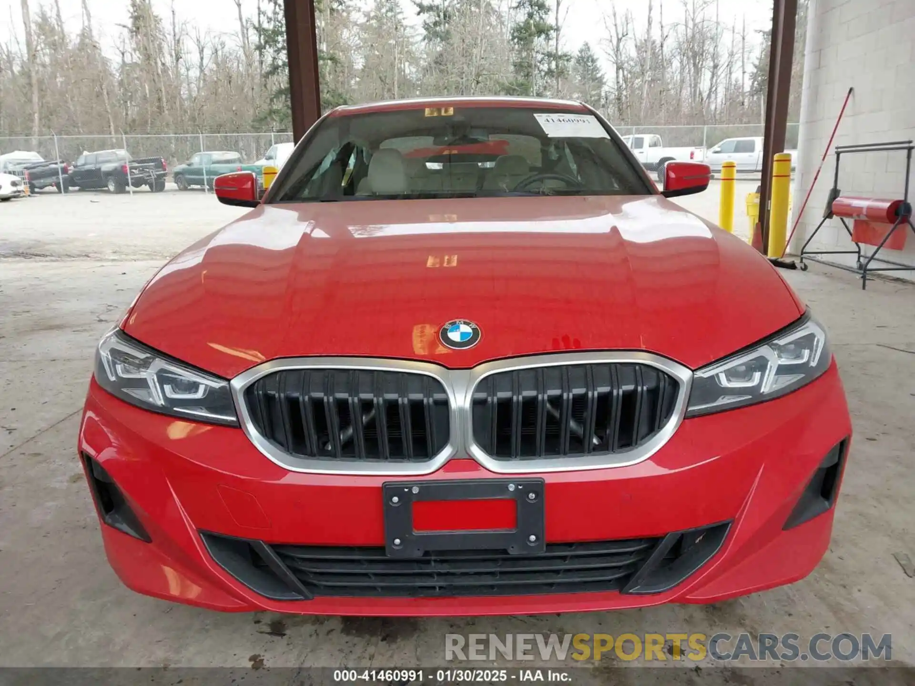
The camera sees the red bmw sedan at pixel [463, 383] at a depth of 7.7 feet.
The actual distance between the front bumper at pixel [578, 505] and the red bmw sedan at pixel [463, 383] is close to 1.3 feet.
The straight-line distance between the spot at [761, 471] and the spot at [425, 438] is 2.6 feet.
